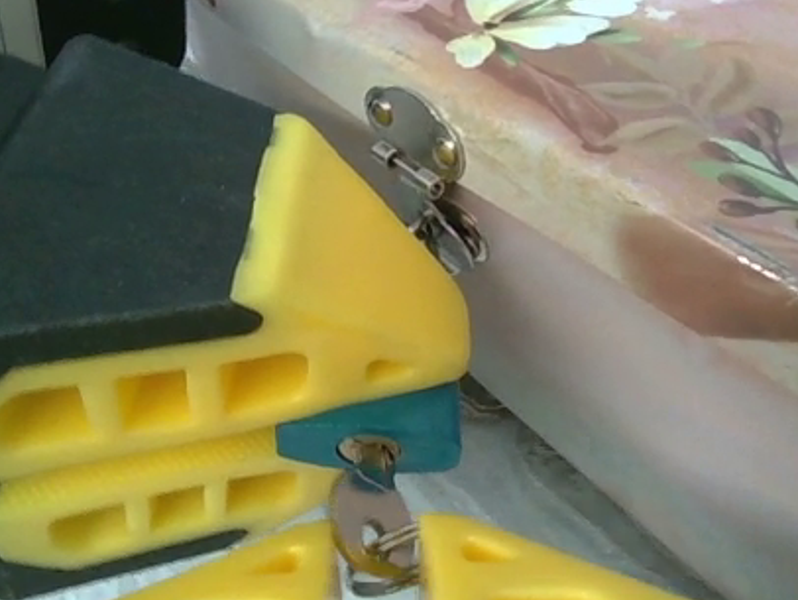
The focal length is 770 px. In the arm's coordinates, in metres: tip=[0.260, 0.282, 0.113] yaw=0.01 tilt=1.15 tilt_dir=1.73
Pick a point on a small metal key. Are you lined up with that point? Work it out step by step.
Small metal key: at (370, 516)
Spot straight below the gripper: (380, 555)
Offset right in the image ≈ -0.001 m
Offset up in the image ≈ 0.005 m
Image right, in the arm's axes = (cos(yaw), sin(yaw)) = (cos(0.01), sin(0.01)) = (1.000, 0.010)
Image up, in the arm's axes = (-sin(yaw), cos(yaw)) = (-0.010, 1.000)
Move = offset right × image right + offset up × image up = -0.001 × (1.000, 0.010) + 0.005 × (-0.010, 1.000) = (-0.001, 0.005) m
New position = tip + move = (0.260, 0.282) + (-0.001, 0.005) = (0.259, 0.287) m
Length of the move = √((-0.001)² + 0.005²) = 0.005 m
Lined up (within 0.02 m)? 0.005 < 0.02, so yes
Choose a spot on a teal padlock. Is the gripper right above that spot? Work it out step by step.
Teal padlock: at (374, 429)
Spot straight below the gripper: (380, 555)
Offset right in the image ≈ 0.001 m
Offset up in the image ≈ 0.015 m
Image right, in the arm's axes = (cos(yaw), sin(yaw)) = (cos(0.01), sin(0.01)) = (1.000, 0.010)
Image up, in the arm's axes = (-sin(yaw), cos(yaw)) = (-0.010, 1.000)
Move = offset right × image right + offset up × image up = 0.001 × (1.000, 0.010) + 0.015 × (-0.010, 1.000) = (0.001, 0.015) m
New position = tip + move = (0.260, 0.282) + (0.001, 0.015) = (0.261, 0.297) m
Length of the move = √(0.001² + 0.015²) = 0.015 m
Lined up (within 0.02 m)? 0.015 < 0.02, so yes
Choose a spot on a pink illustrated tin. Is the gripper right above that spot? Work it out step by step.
Pink illustrated tin: at (684, 8)
Spot straight below the gripper: (380, 555)
Offset right in the image ≈ 0.055 m
Offset up in the image ≈ 0.074 m
Image right, in the arm's axes = (cos(yaw), sin(yaw)) = (cos(0.01), sin(0.01)) = (1.000, 0.010)
Image up, in the arm's axes = (-sin(yaw), cos(yaw)) = (-0.010, 1.000)
Move = offset right × image right + offset up × image up = 0.055 × (1.000, 0.010) + 0.074 × (-0.010, 1.000) = (0.054, 0.075) m
New position = tip + move = (0.260, 0.282) + (0.054, 0.075) = (0.314, 0.357) m
Length of the move = √(0.054² + 0.075²) = 0.092 m
Lined up (within 0.02 m)? 0.092 ≥ 0.02, so no
